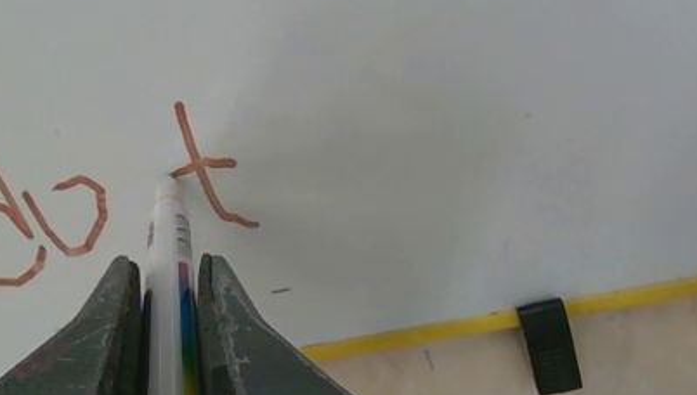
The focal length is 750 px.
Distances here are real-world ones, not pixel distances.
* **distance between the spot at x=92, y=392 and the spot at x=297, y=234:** 15.4 cm
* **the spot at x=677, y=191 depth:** 23.3 cm
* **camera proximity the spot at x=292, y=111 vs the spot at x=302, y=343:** the spot at x=292, y=111
